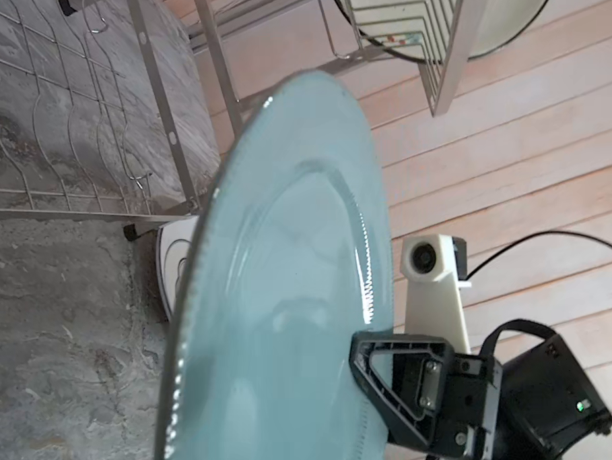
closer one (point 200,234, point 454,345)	Point 200,234.
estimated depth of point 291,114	0.142 m.
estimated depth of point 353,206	0.226 m.
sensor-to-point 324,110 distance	0.172 m.
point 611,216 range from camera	0.714 m.
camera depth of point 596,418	0.306 m.
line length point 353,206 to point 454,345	0.152 m.
